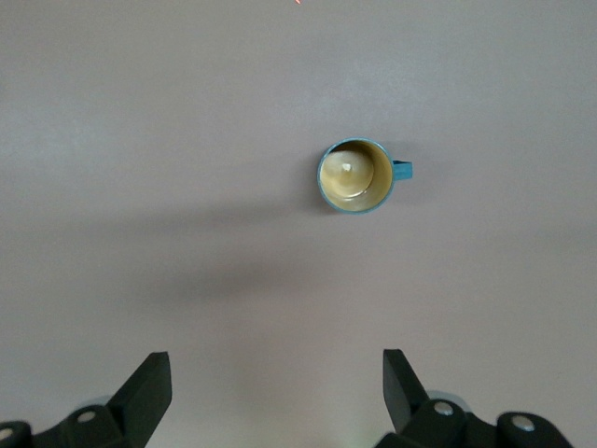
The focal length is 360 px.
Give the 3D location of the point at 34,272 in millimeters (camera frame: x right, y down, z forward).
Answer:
(-388, 68, 520)

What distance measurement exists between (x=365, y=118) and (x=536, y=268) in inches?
12.58

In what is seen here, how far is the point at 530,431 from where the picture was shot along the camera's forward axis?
0.298 ft

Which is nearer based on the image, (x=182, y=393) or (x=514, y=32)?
(x=514, y=32)

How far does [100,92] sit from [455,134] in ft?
1.53

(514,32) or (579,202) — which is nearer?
(514,32)

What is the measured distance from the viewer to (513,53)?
0.44 meters

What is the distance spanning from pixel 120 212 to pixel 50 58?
0.21 metres

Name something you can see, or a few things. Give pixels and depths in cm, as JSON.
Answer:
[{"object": "cup", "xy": [356, 175], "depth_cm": 48.0}]

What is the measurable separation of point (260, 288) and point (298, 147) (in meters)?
0.20

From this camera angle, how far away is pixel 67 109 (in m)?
0.47

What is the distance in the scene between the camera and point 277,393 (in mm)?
555

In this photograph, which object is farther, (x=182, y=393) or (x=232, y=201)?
(x=182, y=393)

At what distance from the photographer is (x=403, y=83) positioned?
45.4 cm

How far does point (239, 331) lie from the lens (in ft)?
1.75

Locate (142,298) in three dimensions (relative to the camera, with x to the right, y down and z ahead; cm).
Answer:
(-23.2, 10.7, 52.7)

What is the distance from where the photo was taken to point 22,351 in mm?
549

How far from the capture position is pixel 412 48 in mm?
445
